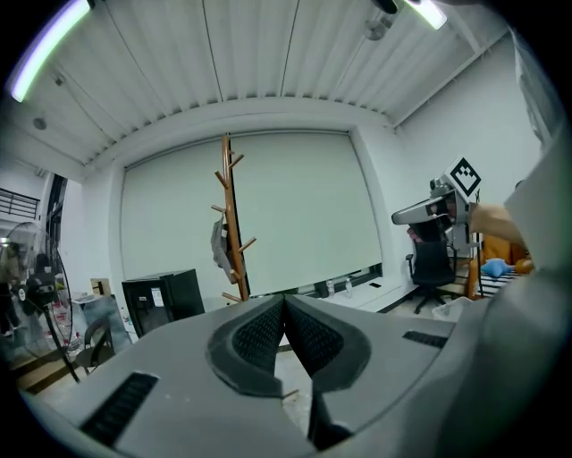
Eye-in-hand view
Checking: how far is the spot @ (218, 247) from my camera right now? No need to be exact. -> 0.5 m
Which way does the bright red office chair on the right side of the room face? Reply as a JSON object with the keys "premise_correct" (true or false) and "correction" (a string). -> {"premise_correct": false, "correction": "The office chair on the right is black, not bright red."}
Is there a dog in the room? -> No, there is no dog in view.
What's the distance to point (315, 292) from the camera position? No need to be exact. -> 1.5 m
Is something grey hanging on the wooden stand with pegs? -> Yes, a grey item is hanging on the wooden stand.
